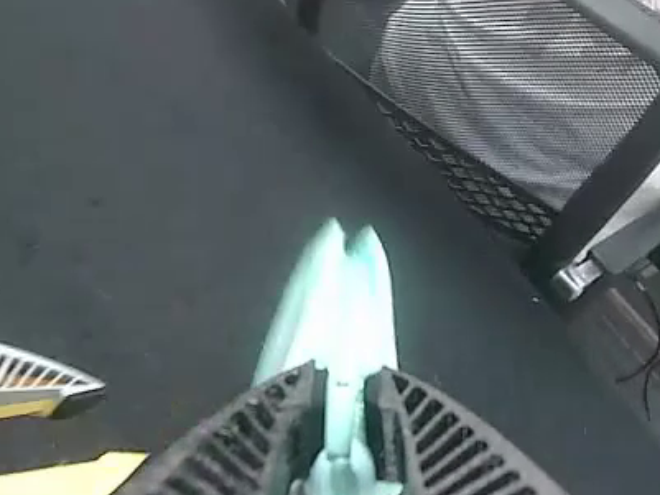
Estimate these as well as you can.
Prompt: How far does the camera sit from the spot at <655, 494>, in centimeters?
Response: 45.5

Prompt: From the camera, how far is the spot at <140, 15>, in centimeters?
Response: 57.5

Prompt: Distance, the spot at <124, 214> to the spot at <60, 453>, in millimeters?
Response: 151

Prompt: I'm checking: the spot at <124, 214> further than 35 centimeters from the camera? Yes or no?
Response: Yes

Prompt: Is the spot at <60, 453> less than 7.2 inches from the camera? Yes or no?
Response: No

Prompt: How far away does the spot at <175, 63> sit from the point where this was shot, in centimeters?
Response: 55.7

